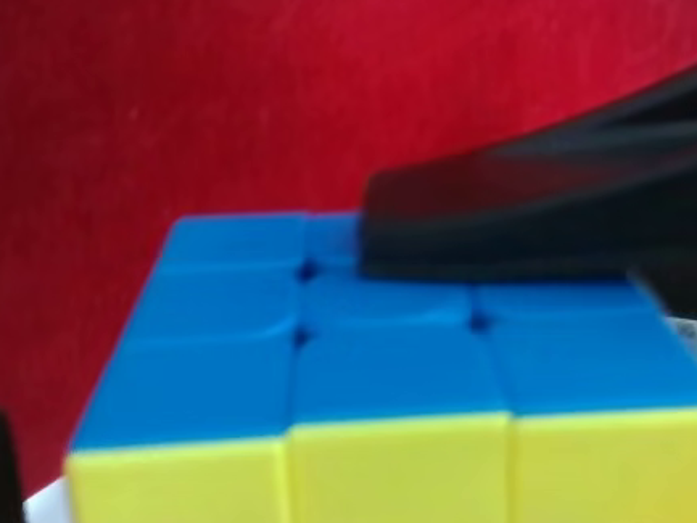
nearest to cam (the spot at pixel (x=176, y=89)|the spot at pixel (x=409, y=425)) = The spot at pixel (x=409, y=425)
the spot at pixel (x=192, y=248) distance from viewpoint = 11 centimetres
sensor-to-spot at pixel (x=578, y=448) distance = 8 centimetres
